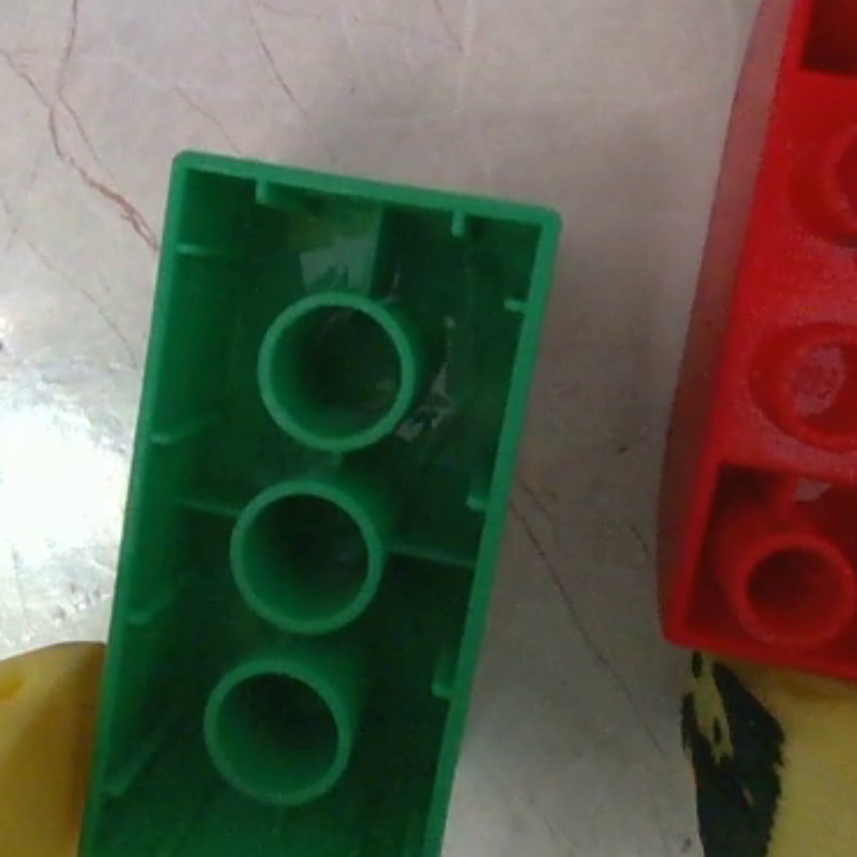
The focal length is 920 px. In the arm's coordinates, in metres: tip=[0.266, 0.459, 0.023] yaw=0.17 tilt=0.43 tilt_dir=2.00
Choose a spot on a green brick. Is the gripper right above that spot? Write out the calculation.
Green brick: pixel (326, 553)
Going straight down, the gripper lands at: (398, 690)
Error right in the image ~ -0.007 m
Error up in the image ~ 0.014 m
Image right, in the arm's axes = (cos(yaw), sin(yaw)) = (cos(0.17), sin(0.17)) = (0.986, 0.169)
Image up, in the arm's axes = (-sin(yaw), cos(yaw)) = (-0.169, 0.986)
Move = error right * image right + error up * image up = -0.007 * (0.986, 0.169) + 0.014 * (-0.169, 0.986) = (-0.009, 0.013) m
Target = tip + move = (0.266, 0.459) + (-0.009, 0.013) = (0.257, 0.472) m
Length of the move = sqrt((-0.009)**2 + 0.013**2) = 0.016 m
Lined up (within 0.02 m)? 0.016 < 0.02, so yes
